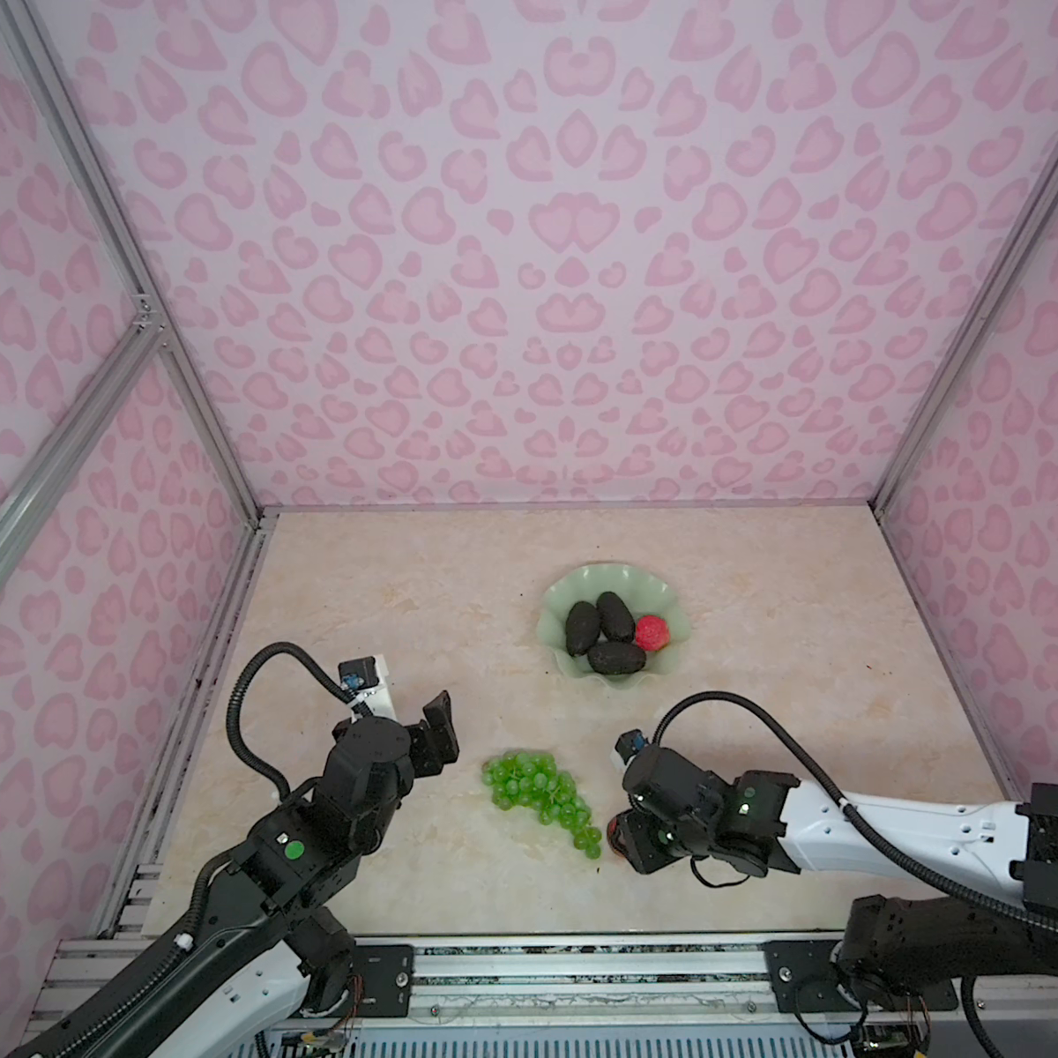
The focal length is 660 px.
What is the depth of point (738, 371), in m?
1.062
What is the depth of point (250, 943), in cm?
50.7
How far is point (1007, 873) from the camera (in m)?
0.444
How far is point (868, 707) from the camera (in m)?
0.968
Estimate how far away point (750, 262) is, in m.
0.931
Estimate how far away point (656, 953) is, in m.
0.778
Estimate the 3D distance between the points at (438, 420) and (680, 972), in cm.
86.8
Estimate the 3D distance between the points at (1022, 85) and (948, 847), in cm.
85.6
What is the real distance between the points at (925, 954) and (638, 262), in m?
0.867
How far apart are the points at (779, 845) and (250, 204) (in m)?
0.966
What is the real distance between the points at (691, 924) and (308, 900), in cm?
48.2
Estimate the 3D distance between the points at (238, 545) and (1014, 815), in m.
1.205
